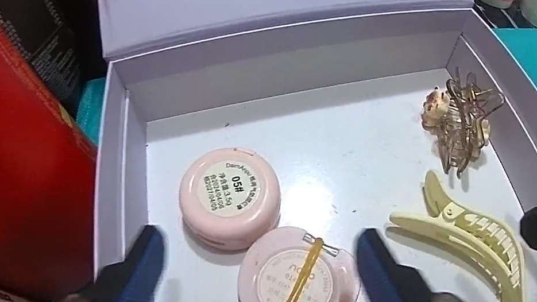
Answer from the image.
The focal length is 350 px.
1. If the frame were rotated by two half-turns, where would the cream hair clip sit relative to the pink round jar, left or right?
right
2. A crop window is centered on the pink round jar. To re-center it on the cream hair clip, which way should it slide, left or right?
right
